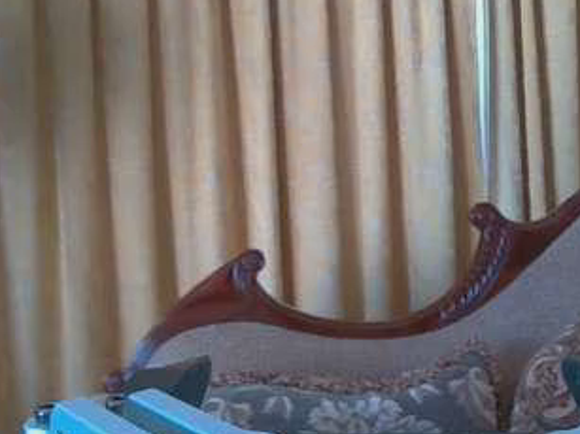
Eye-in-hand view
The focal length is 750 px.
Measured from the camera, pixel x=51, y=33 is 2.3 meters away.
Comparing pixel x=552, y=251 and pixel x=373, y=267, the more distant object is pixel x=373, y=267.
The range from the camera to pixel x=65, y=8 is 2.2 meters.
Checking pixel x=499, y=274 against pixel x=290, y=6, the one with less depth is pixel x=499, y=274.
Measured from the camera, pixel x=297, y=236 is 2.3 meters away.
